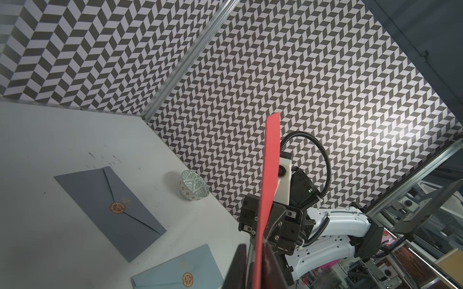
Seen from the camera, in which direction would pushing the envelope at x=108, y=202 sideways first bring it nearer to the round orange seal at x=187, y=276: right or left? right
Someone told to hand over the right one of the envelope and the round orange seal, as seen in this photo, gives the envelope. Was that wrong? yes
